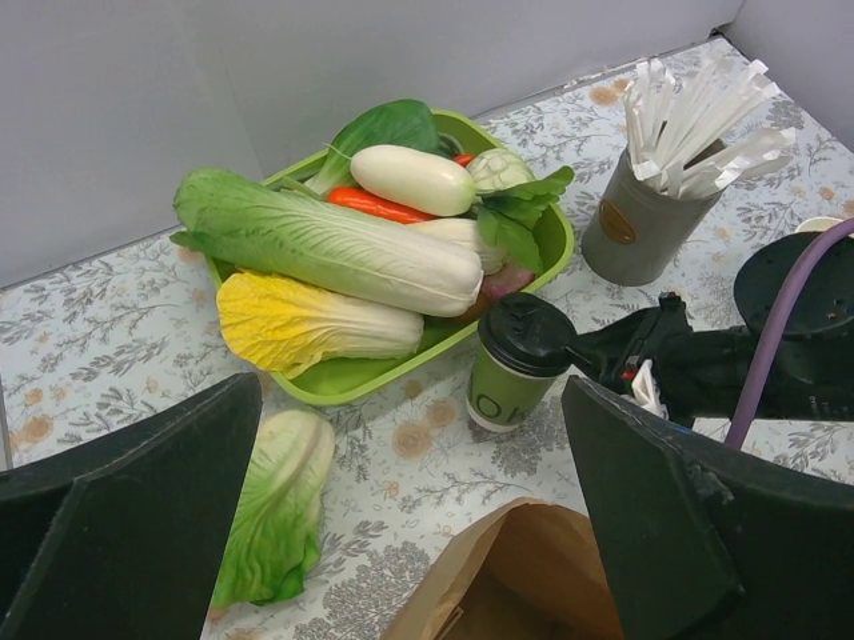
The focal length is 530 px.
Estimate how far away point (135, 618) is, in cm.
8.5
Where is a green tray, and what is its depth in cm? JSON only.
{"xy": [339, 380], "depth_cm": 55.0}
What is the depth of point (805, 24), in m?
0.750
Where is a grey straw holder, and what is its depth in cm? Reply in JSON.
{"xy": [638, 227], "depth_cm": 53.5}
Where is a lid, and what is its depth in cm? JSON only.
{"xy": [523, 330], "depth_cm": 44.0}
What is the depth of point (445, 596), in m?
0.205
